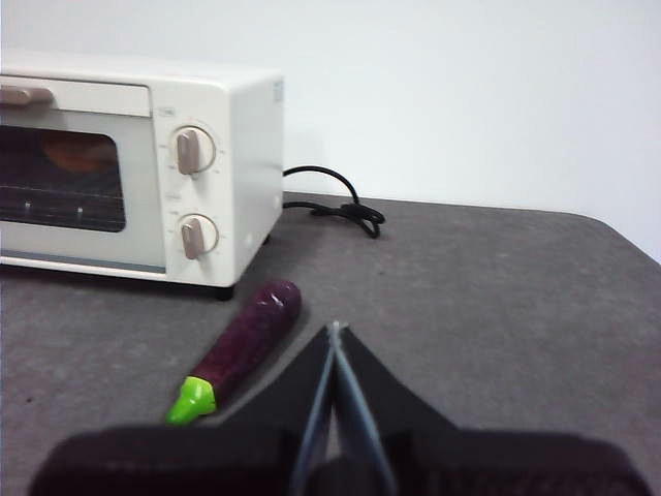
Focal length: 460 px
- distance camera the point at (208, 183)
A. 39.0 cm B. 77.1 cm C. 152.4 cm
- A. 39.0 cm
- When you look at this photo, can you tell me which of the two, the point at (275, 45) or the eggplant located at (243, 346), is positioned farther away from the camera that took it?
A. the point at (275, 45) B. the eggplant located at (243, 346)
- A. the point at (275, 45)
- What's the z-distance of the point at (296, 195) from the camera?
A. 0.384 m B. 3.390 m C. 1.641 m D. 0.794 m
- D. 0.794 m
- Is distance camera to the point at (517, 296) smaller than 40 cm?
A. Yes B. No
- B. No
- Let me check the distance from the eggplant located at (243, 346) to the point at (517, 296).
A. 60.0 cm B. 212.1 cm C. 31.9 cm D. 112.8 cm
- C. 31.9 cm
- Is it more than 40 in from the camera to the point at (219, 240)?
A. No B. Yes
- A. No
